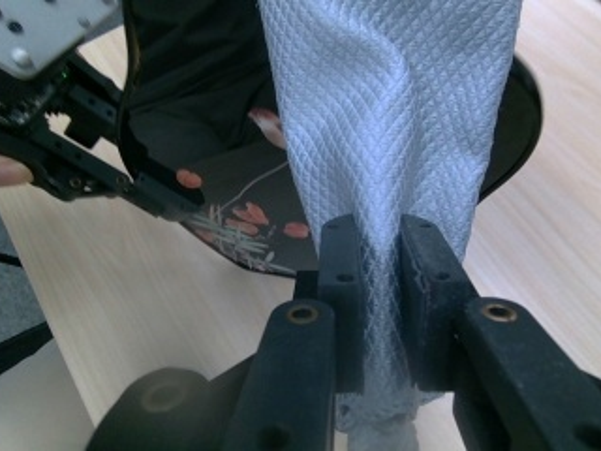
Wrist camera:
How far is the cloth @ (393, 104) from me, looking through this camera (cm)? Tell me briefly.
About 9.5cm.
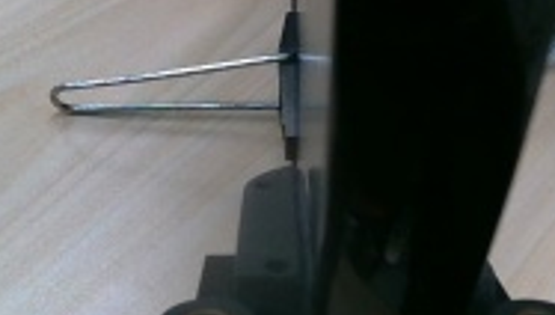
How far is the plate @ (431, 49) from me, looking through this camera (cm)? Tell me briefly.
About 4.6cm.
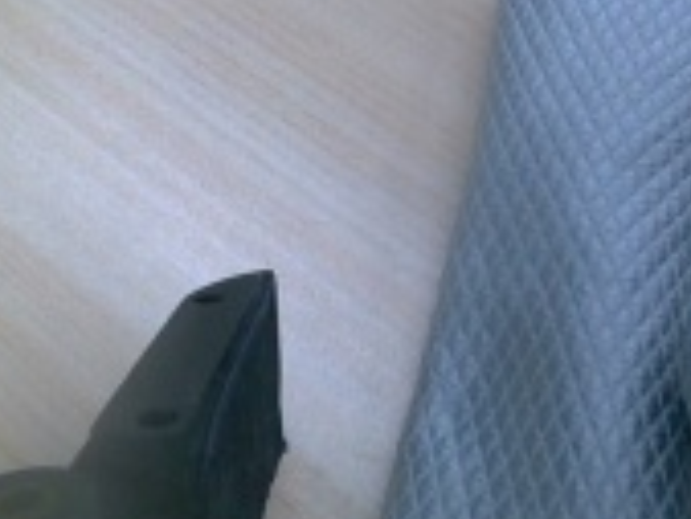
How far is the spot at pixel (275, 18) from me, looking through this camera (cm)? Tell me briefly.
About 15.3cm.
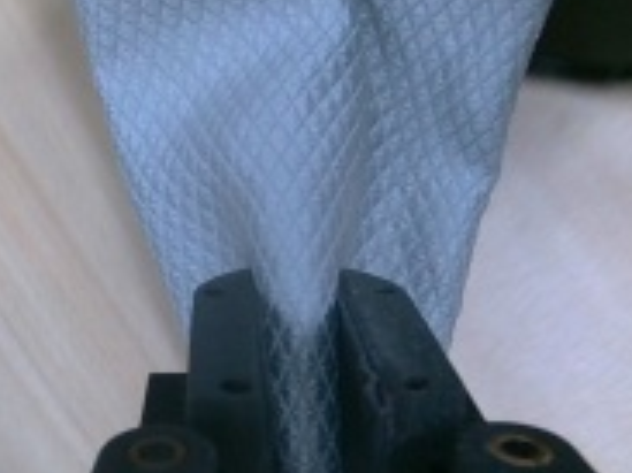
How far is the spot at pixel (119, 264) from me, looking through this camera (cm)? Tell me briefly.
About 15.2cm.
